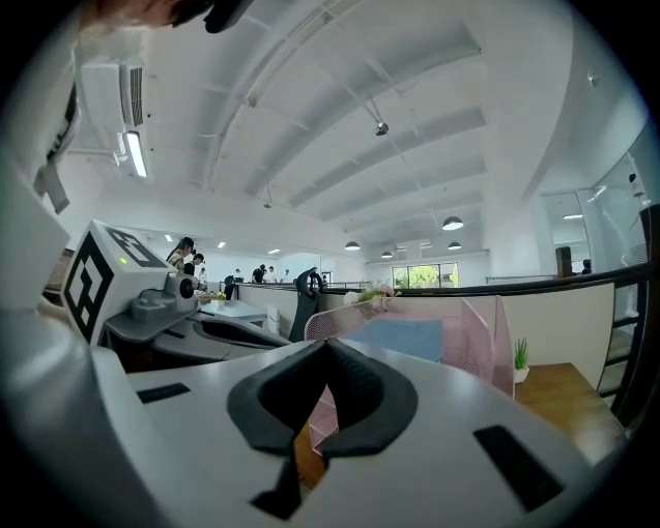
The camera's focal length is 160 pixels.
Who's closer to the camera, the spot at pixel (293, 189) or the spot at pixel (209, 358)?
Answer: The spot at pixel (209, 358)
Could you tell me how far apart the spot at pixel (297, 197) and the spot at pixel (260, 147) really are?
Answer: 1.92 metres
How much distance separates the camera from the spot at pixel (237, 200)?
Answer: 3.84 metres
Can you tell me whether the spot at pixel (405, 172) or the spot at pixel (297, 192) is closer to the camera?
Answer: The spot at pixel (405, 172)
The spot at pixel (209, 358) to the spot at pixel (405, 172), how far?
Answer: 4.12 metres
